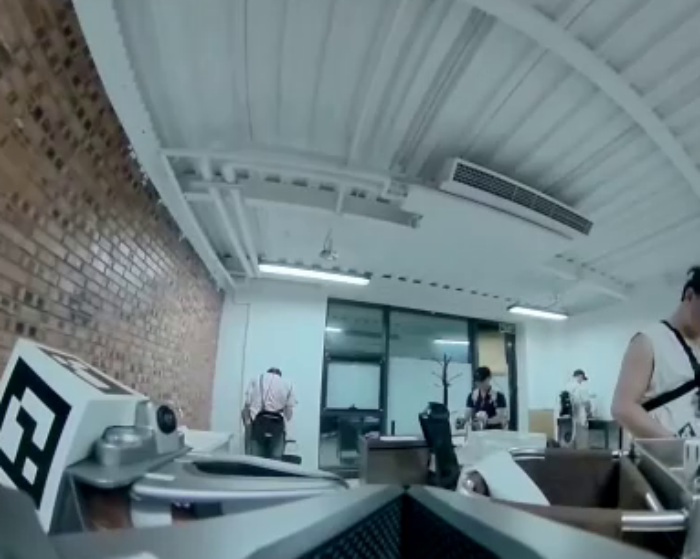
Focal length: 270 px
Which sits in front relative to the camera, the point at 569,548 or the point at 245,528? point at 569,548
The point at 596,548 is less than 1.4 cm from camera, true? nope
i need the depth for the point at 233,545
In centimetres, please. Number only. 5.1
